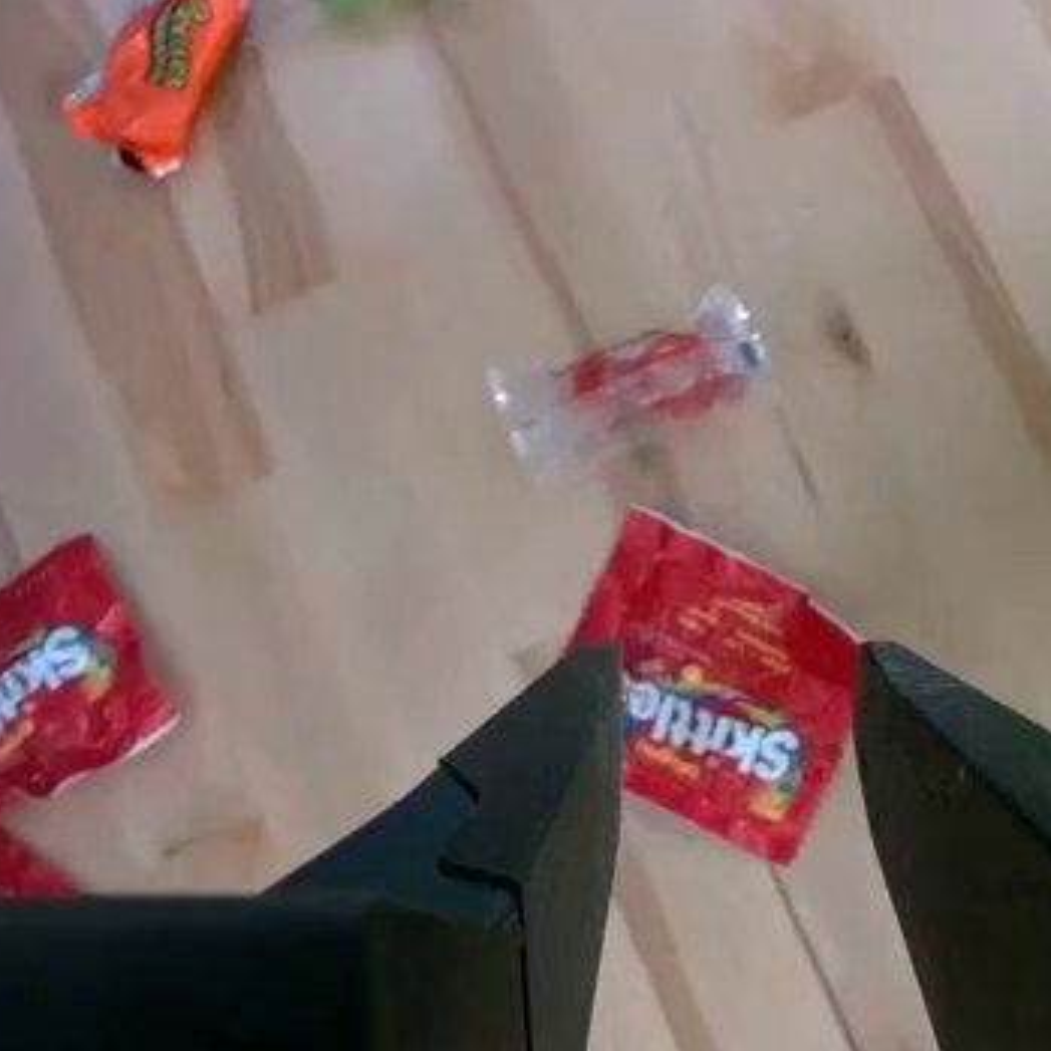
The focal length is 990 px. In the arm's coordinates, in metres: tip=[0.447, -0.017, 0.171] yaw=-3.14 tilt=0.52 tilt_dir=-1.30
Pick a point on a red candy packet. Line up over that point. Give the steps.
Red candy packet: at (739, 654)
Spot straight below the gripper: (801, 680)
Offset right in the picture ≈ -0.017 m
Offset up in the picture ≈ 0.007 m
Picture right, in the arm's axes = (cos(yaw), sin(yaw)) = (cos(-3.14), sin(-3.14)) = (-1.000, -0.002)
Picture up, in the arm's axes = (-sin(yaw), cos(yaw)) = (0.002, -1.000)
Move = offset right · picture right + offset up · picture up = -0.017 · (-1.000, -0.002) + 0.007 · (0.002, -1.000) = (0.017, -0.007) m
Target = tip + move = (0.447, -0.017) + (0.017, -0.007) = (0.464, -0.024) m
Length of the move = √(0.017² + (-0.007)²) = 0.018 m
Lined up to begin with (within 0.02 m)? 0.018 < 0.02, so yes
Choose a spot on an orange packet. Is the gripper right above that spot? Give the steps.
Orange packet: at (137, 103)
Spot straight below the gripper: (801, 680)
Offset right in the picture ≈ -0.199 m
Offset up in the picture ≈ 0.173 m
Picture right, in the arm's axes = (cos(yaw), sin(yaw)) = (cos(-3.14), sin(-3.14)) = (-1.000, -0.002)
Picture up, in the arm's axes = (-sin(yaw), cos(yaw)) = (0.002, -1.000)
Move = offset right · picture right + offset up · picture up = -0.199 · (-1.000, -0.002) + 0.173 · (0.002, -1.000) = (0.199, -0.173) m
Target = tip + move = (0.447, -0.017) + (0.199, -0.173) = (0.646, -0.190) m
Length of the move = √(0.199² + (-0.173)²) = 0.264 m
Lined up (within 0.02 m)? 0.264 ≥ 0.02, so no
